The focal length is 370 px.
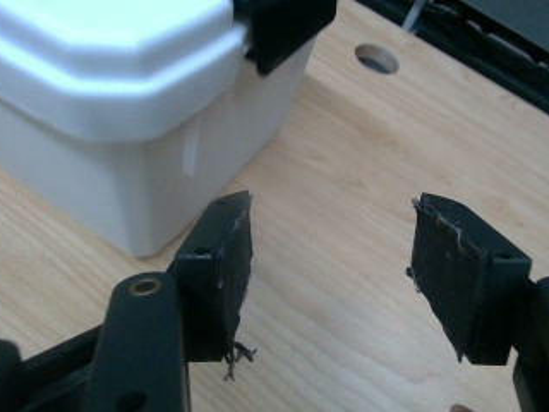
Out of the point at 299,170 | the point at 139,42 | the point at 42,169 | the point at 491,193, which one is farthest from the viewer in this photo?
the point at 491,193

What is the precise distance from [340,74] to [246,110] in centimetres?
19.0

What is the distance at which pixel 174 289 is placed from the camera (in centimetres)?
6.9

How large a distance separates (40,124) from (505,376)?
282 millimetres

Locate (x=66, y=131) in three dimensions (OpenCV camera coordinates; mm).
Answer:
(-61, -22, 113)

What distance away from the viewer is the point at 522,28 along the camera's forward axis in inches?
52.32

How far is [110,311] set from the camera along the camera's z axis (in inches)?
2.50

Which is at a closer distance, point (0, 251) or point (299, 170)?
point (0, 251)

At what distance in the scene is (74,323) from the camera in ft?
0.629

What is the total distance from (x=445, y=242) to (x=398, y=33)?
413 millimetres

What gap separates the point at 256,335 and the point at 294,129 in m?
0.164

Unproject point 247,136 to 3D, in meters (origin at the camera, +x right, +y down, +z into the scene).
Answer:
(-0.016, -0.043, 0.231)

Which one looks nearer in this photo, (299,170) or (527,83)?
(299,170)

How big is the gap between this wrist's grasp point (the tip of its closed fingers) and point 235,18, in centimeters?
7.6

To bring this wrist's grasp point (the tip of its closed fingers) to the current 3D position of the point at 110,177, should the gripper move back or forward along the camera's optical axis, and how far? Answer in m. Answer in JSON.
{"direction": "forward", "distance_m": 0.035}

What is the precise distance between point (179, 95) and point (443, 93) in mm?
345

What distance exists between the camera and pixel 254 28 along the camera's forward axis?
0.126m

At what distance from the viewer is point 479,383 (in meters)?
0.218

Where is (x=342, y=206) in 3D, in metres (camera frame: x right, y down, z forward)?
(0.049, 0.001, 0.268)

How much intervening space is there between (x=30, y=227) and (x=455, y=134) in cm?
34.3

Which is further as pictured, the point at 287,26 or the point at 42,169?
the point at 42,169

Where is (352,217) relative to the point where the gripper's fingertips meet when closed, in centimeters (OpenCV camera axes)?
(4.1, 0.2, 15.4)

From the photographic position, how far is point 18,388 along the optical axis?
5.5 cm

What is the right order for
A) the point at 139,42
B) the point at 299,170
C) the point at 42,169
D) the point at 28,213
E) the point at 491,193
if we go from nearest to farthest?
1. the point at 139,42
2. the point at 42,169
3. the point at 28,213
4. the point at 299,170
5. the point at 491,193

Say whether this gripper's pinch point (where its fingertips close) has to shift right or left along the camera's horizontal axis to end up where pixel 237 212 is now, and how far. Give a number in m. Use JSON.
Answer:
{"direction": "left", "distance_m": 0.024}

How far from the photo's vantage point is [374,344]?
0.218 meters

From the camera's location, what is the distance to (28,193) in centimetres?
22.3
